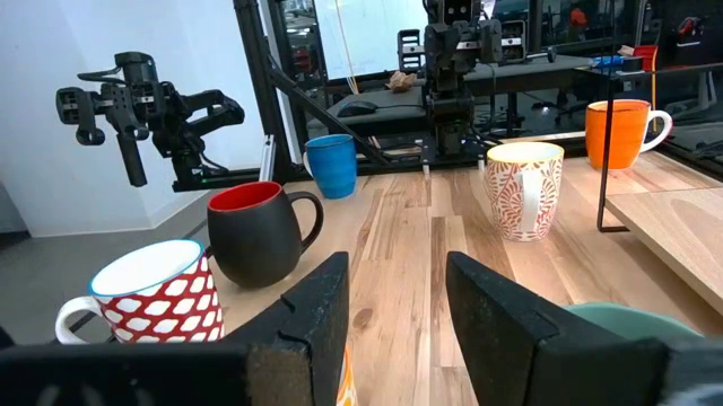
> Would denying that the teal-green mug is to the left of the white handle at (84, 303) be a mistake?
no
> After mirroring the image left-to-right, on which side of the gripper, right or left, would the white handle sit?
right
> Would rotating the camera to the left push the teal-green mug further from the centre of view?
yes
